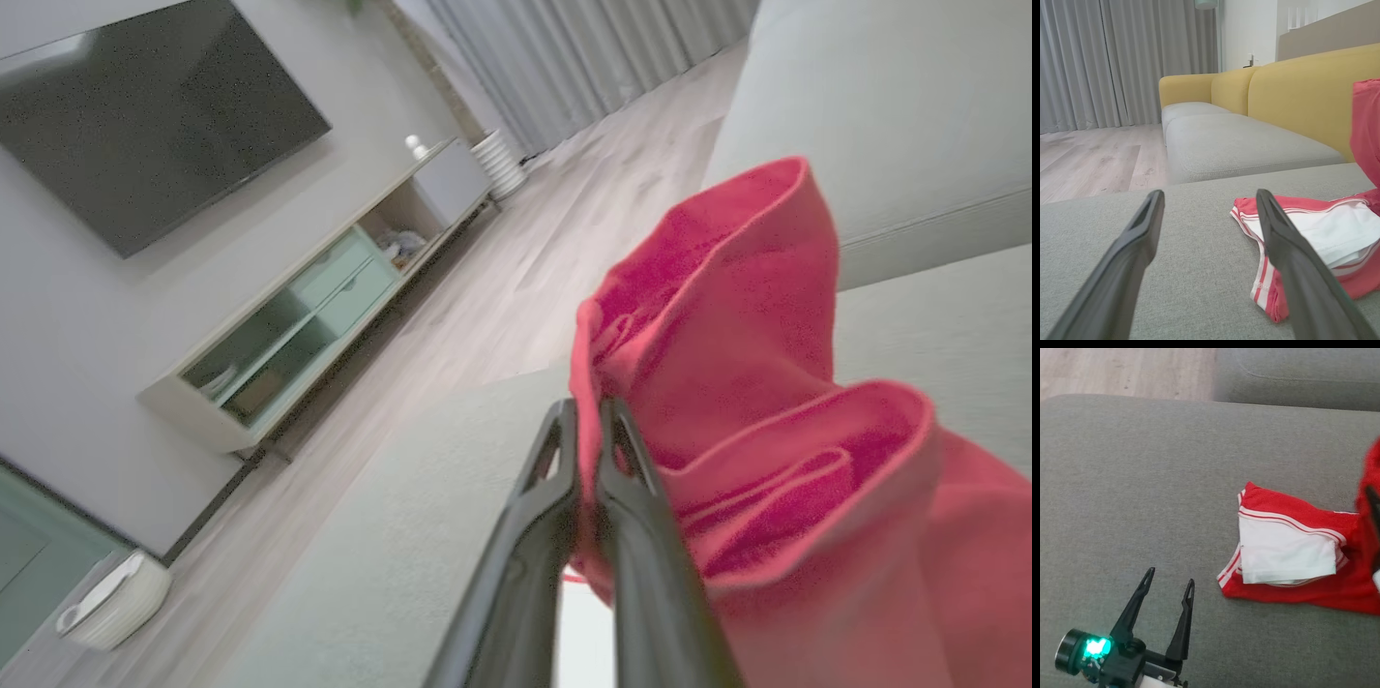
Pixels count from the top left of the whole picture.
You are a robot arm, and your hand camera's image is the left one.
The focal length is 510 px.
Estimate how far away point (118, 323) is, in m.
1.746
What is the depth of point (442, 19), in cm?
345.8
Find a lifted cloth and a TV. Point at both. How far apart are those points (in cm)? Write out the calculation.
Lifted cloth: pixel (738, 335), depth ~ 12.2 cm
TV: pixel (136, 115), depth ~ 183.9 cm
Offset in the image plane ~ 196.3 cm
Depth offset = 183.9 - 12.2 = 171.7 cm
Total distance = sqrt(offset in the image plane**2 + depth offset**2) = sqrt(196.3**2 + 171.7**2) = 260.8 cm
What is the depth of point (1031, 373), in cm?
23.1
